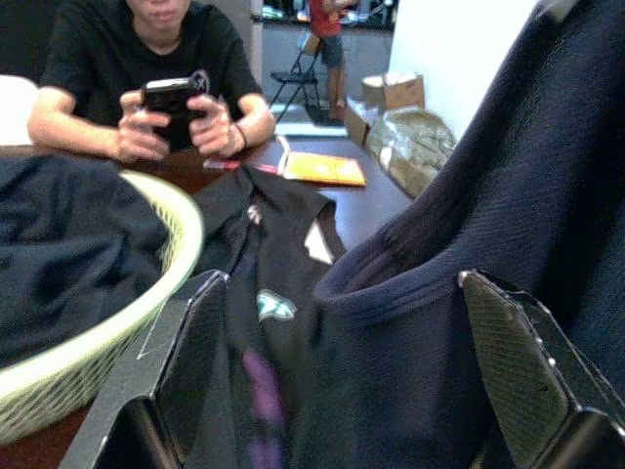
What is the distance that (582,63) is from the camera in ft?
0.30

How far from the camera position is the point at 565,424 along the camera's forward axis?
65mm

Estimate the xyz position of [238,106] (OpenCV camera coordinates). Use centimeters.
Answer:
(-17.4, -29.0, 91.0)

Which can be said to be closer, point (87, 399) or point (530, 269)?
point (530, 269)

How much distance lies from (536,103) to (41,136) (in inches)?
33.07

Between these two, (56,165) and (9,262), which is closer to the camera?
(9,262)

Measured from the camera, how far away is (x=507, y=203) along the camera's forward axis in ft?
0.34

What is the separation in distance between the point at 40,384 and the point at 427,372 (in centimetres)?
18.7

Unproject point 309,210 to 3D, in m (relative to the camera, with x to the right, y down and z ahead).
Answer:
(-0.007, -0.030, 0.546)

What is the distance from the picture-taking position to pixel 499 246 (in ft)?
0.34

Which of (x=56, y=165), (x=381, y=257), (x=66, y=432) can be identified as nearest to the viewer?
(x=381, y=257)

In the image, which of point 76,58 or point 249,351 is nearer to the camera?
point 249,351

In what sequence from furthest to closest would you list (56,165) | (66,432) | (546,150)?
(56,165) → (66,432) → (546,150)

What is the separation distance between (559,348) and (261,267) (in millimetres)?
348

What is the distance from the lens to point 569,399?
0.07 meters

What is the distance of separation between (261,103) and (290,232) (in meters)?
0.50

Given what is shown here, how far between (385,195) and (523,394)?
58.7cm

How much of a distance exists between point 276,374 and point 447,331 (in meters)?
0.19

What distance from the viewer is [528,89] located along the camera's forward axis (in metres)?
0.10

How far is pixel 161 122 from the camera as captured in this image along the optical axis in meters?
0.57

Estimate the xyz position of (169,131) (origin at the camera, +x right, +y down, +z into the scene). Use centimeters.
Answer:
(-22.1, -15.5, 60.5)

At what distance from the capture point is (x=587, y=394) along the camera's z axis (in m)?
0.06

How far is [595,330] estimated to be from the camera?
0.10m
